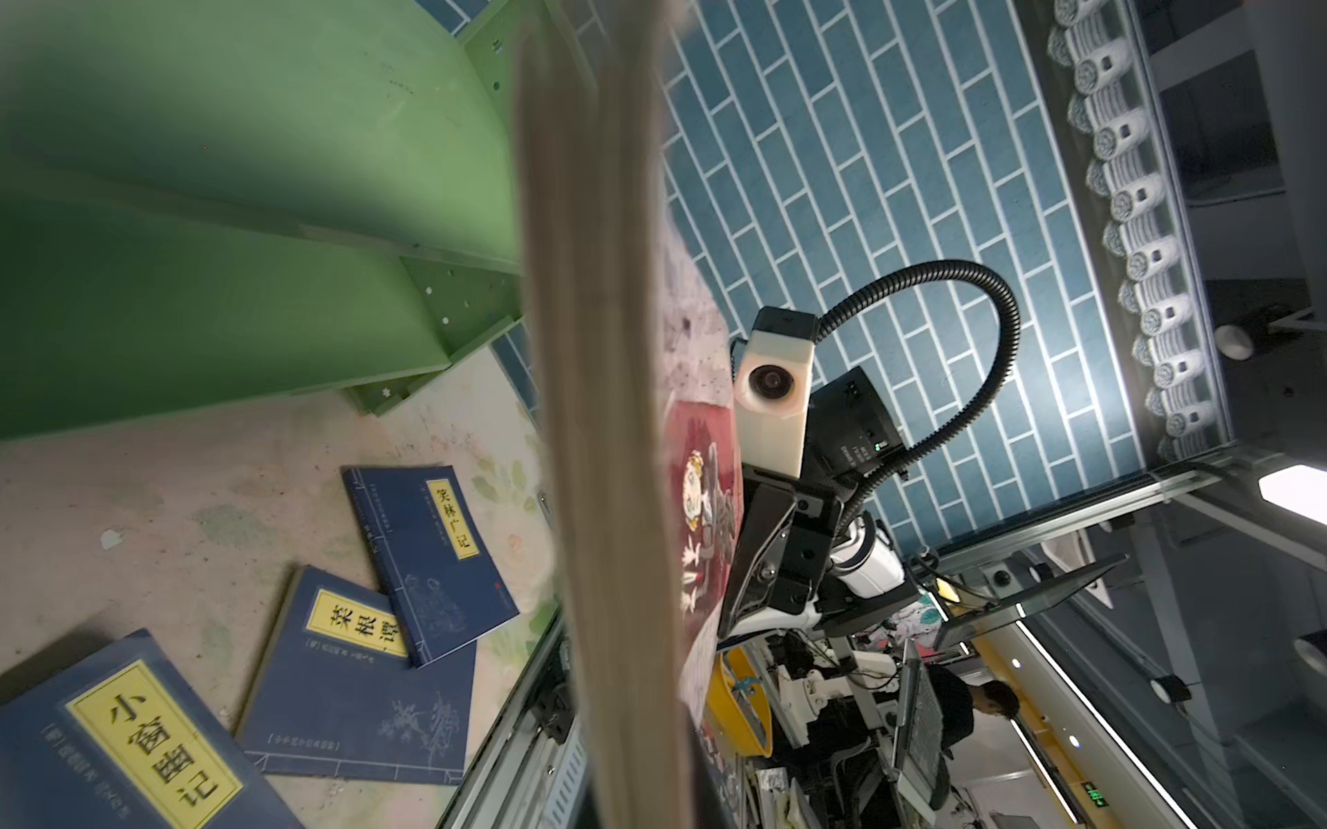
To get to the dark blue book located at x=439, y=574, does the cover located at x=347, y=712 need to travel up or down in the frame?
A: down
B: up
B: up
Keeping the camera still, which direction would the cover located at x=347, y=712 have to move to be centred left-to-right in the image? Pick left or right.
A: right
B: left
A: right
